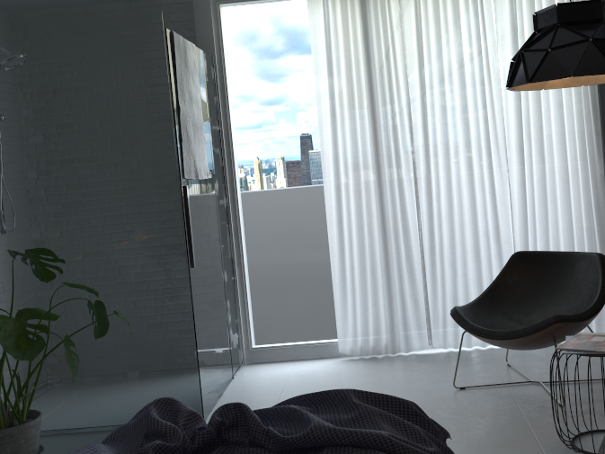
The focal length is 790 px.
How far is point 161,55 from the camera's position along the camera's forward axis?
4.17 m

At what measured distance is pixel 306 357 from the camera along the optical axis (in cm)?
546

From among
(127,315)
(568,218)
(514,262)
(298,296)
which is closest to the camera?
(127,315)

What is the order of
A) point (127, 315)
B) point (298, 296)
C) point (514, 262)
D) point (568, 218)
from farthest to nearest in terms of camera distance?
1. point (298, 296)
2. point (568, 218)
3. point (514, 262)
4. point (127, 315)

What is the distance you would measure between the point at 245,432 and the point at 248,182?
3271 millimetres

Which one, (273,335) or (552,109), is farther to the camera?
(273,335)

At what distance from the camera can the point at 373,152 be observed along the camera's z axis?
5.23 meters

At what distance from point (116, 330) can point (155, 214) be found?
0.66 metres

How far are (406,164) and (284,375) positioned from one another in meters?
1.57

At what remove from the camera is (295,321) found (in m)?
5.50

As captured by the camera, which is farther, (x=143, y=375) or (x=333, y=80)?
(x=333, y=80)

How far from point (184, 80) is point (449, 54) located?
69.7 inches

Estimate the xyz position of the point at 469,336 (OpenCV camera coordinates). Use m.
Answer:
(1.11, 0.73, 5.24)

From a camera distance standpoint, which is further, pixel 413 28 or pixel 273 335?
pixel 273 335

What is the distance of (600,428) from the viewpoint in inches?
142

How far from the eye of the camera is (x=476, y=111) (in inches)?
201

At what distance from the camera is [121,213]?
14.0 feet

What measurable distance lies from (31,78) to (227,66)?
1.50 meters

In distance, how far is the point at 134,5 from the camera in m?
4.16

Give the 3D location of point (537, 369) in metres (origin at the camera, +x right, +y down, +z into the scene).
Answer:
(1.39, 0.84, 4.66)

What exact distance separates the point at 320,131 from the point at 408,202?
2.47 feet

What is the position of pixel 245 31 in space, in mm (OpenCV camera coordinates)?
(-383, -1323, 5365)

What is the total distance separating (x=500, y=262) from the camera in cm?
517
